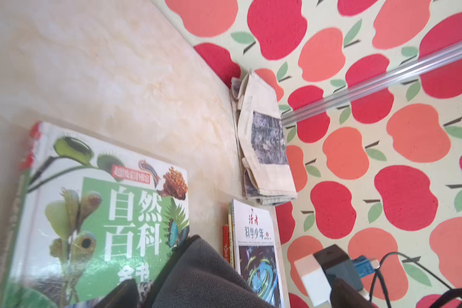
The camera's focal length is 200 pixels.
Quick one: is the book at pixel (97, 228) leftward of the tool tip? Yes.
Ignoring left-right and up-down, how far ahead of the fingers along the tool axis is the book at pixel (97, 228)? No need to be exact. 8 centimetres.
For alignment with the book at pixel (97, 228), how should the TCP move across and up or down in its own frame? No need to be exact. Left: 13 centimetres, down: 4 centimetres.
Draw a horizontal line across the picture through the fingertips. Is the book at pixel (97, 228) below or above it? Above.
